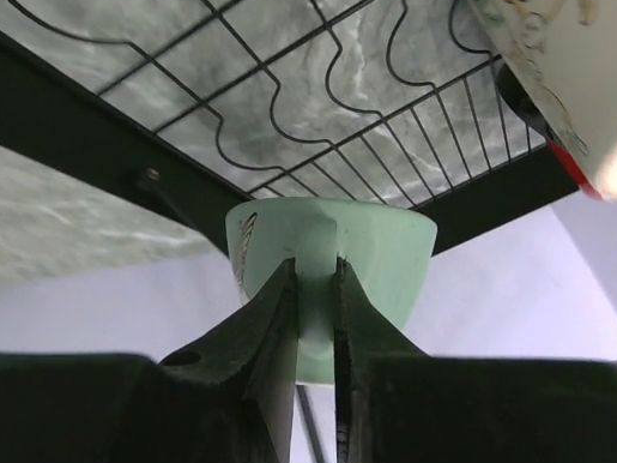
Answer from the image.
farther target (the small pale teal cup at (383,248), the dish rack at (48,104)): the dish rack
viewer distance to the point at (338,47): 22.8 centimeters
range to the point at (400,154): 33.9 centimeters
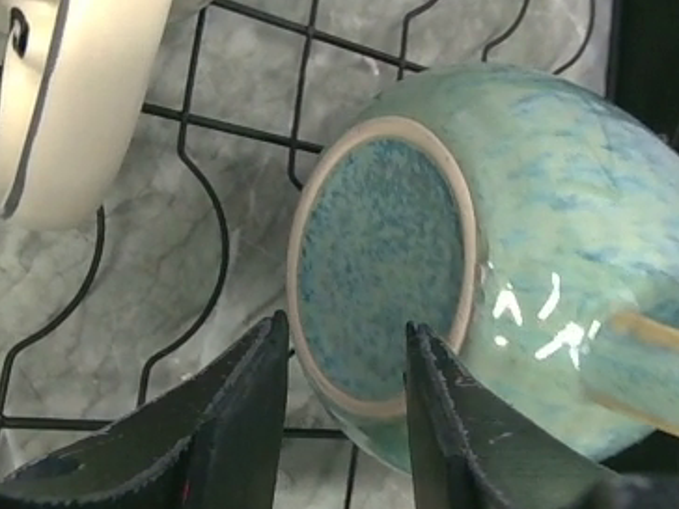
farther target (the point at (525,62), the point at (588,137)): the point at (525,62)
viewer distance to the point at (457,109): 15.7 centimeters
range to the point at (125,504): 6.5 centimeters
